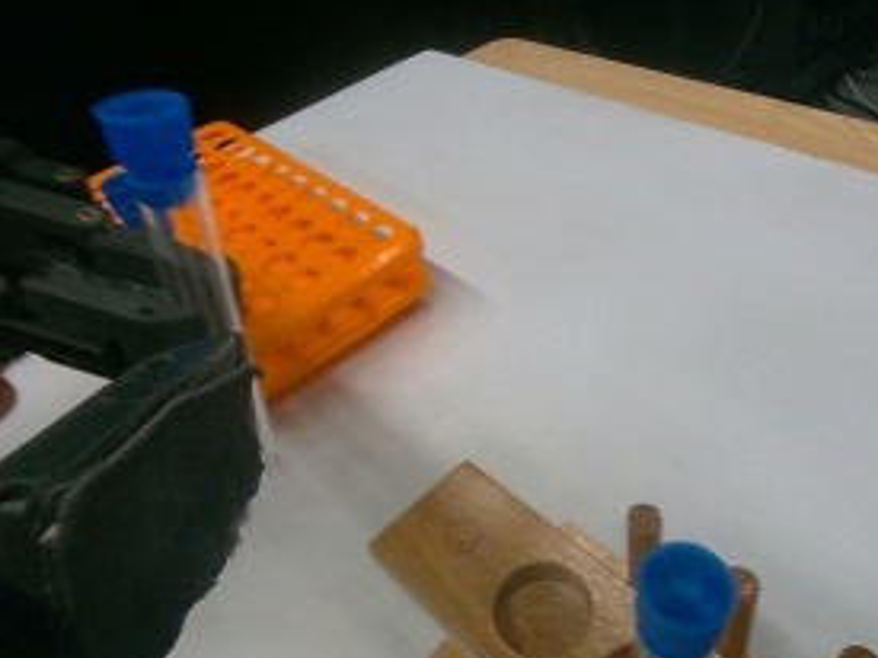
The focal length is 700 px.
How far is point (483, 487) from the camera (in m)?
0.183
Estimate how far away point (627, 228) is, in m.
0.408
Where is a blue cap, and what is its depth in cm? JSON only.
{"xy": [684, 586], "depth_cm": 11.6}
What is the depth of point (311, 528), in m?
0.283
